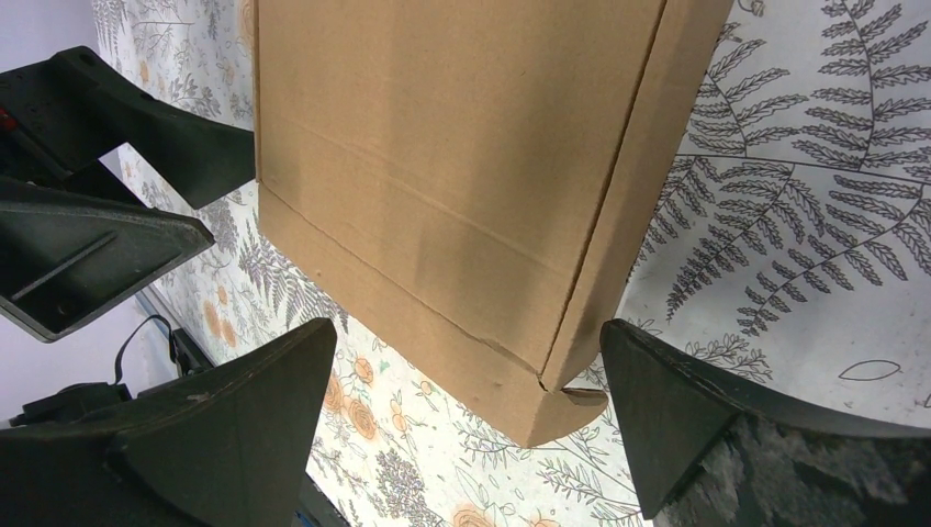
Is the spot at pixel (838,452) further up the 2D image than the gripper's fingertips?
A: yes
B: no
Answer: B
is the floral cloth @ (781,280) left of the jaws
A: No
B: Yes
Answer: A
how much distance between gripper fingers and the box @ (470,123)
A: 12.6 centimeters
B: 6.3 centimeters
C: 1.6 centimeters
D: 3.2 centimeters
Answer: B
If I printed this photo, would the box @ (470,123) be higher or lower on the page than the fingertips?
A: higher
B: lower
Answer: A
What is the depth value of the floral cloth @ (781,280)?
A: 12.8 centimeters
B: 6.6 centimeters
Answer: A
